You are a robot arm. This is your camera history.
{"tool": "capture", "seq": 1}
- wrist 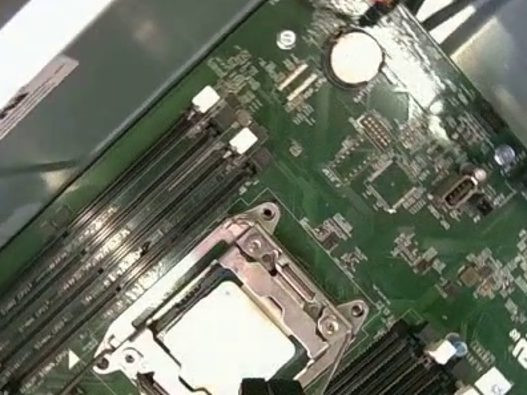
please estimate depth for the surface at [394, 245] 226 mm
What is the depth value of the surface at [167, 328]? 217 mm
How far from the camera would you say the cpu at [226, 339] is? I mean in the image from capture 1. 217 mm
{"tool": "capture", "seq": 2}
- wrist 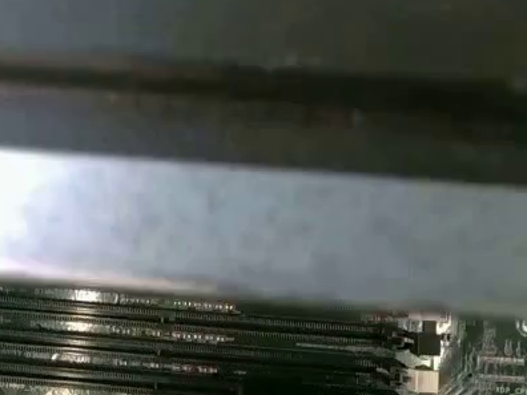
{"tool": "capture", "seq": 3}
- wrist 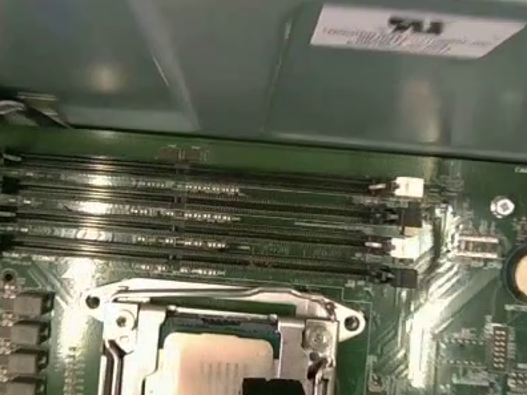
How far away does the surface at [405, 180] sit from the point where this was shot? 182 mm
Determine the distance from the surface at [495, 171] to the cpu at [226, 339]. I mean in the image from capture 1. 132 mm
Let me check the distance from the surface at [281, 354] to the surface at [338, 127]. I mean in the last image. 83 mm
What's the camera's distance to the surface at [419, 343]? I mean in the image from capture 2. 161 mm
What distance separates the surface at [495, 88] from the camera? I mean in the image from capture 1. 236 mm
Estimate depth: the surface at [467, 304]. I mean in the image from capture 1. 231 mm
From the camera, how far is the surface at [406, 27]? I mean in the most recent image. 84 mm
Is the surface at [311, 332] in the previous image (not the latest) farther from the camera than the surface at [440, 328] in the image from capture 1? no
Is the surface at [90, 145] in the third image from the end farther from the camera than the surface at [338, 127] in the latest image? yes
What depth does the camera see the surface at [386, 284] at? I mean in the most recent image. 198 mm
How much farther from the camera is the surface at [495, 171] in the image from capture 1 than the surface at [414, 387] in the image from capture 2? 68 mm
